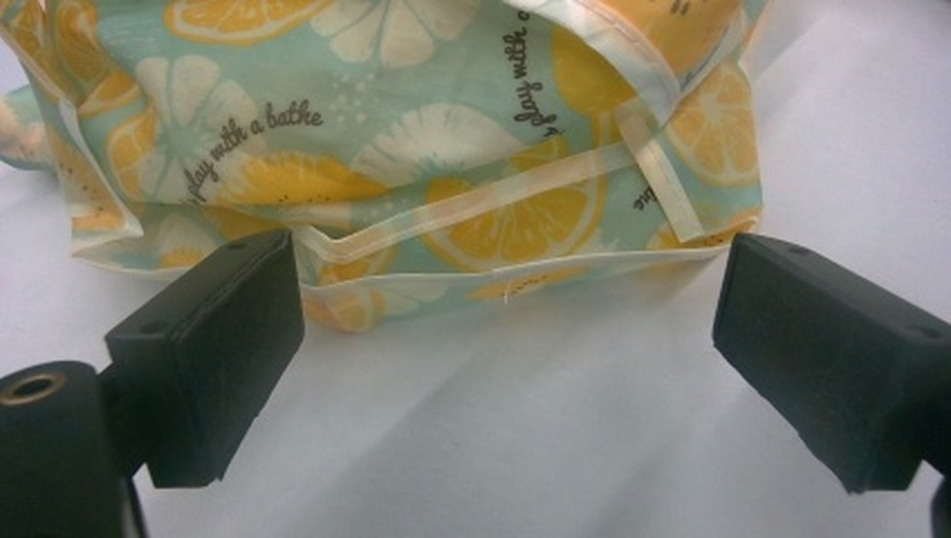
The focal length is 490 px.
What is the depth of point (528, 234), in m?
0.129
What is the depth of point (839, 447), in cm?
6.8
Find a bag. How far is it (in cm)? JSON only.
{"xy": [494, 149], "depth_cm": 10.8}
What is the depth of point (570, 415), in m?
0.115
